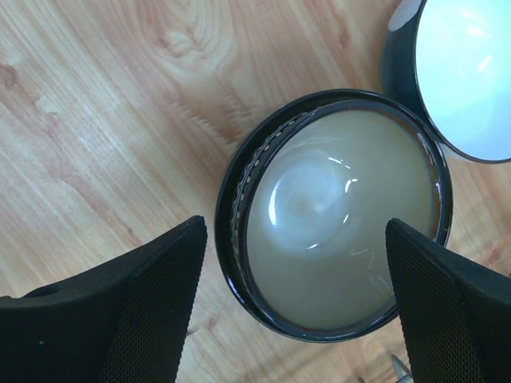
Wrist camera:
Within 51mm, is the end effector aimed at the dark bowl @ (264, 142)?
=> yes
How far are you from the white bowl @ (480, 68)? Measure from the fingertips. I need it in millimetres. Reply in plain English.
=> Roughly 184mm.
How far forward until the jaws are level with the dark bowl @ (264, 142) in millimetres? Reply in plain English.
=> 26mm from the fingertips.
